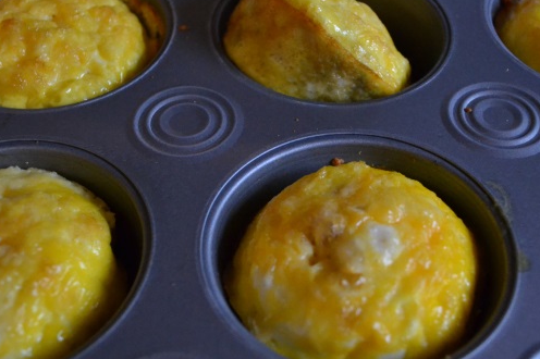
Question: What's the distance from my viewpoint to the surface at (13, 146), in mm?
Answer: 245 mm

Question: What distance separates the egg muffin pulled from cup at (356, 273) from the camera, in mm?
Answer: 216 mm

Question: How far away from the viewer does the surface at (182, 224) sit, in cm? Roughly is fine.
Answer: 23 cm

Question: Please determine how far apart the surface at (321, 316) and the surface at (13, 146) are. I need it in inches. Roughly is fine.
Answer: 4 in

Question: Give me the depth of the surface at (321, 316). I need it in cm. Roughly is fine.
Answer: 21 cm

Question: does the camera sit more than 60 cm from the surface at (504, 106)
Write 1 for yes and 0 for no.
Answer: 0

